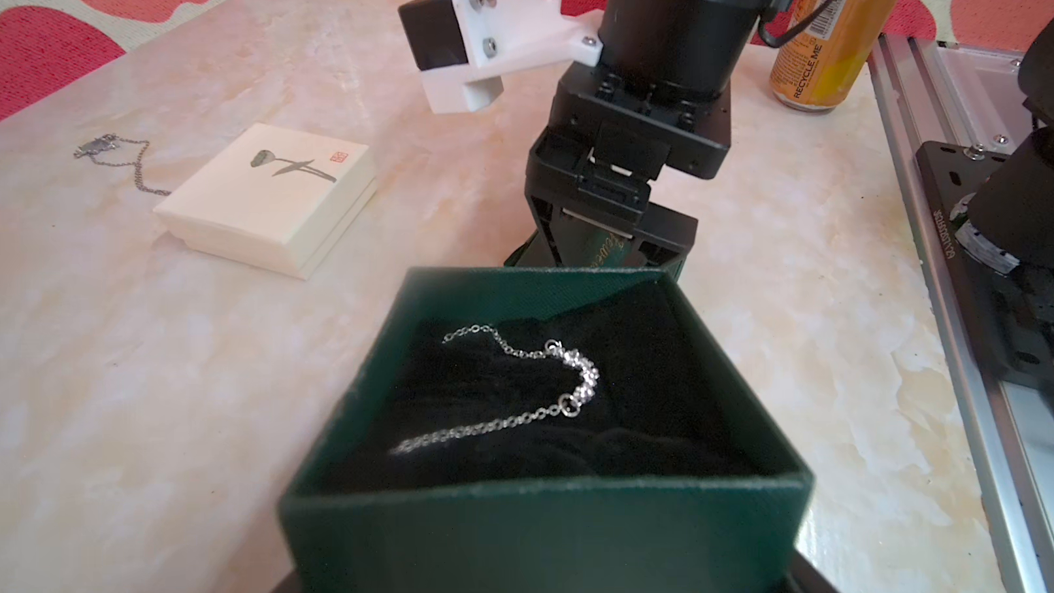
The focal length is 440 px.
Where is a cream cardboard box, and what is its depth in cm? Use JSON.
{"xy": [268, 206], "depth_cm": 25.5}
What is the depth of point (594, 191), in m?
0.17
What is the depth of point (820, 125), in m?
0.37
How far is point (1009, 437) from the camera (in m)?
0.21
